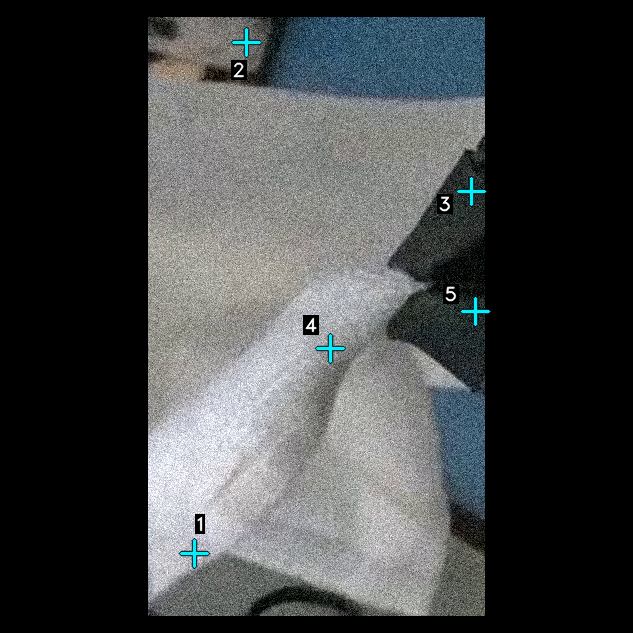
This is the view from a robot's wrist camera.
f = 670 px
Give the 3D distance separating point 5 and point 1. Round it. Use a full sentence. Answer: Taking depth into account, point 5 and point 1 are 7 centimeters apart.
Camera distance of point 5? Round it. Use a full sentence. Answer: Point 5 appears at a camera distance of 7 centimeters.
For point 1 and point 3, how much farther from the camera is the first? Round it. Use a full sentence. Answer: The depth offset of point 1 relative to point 3 is 4 centimeters.
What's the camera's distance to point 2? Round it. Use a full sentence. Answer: Judging by eye, point 2 is 67 centimeters from the camera.
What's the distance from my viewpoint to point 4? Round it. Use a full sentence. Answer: From the viewpoint of this photo, point 4 is 11 centimeters away.
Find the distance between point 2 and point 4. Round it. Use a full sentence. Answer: Going straight from point 2 to point 4 covers 62 centimeters.
